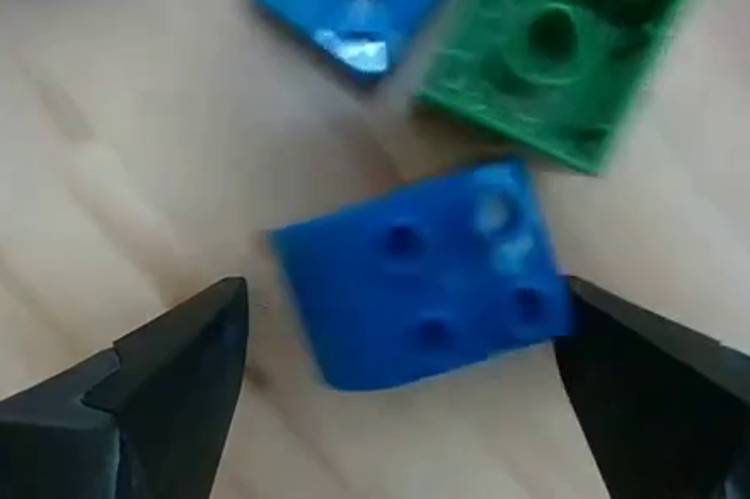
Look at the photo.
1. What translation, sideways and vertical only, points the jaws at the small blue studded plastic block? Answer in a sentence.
Shift it 0.2 cm to the right and 1.3 cm up.
